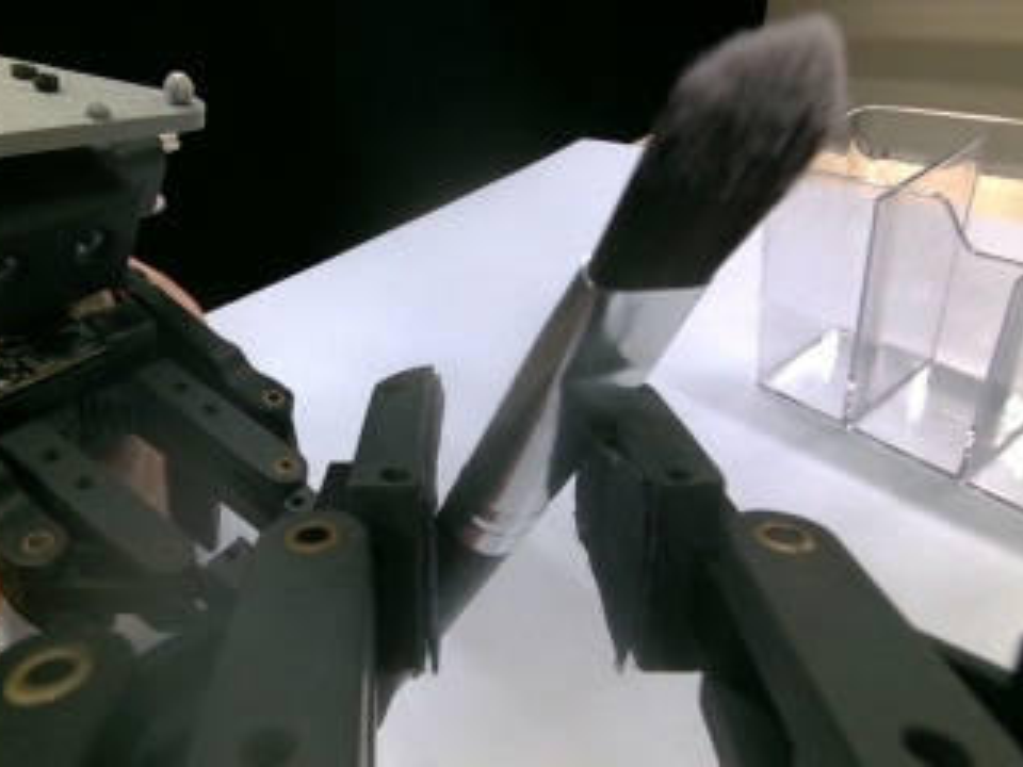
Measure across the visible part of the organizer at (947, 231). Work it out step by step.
Actual span ≈ 12.3 cm
Opposite edges: (942, 471), (954, 114)
Span in pixels = sqrt((954 - 942)^2 + (471 - 114)^2) = 357 px
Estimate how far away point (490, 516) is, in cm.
8.5
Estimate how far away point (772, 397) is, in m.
0.289
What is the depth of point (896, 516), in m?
0.231
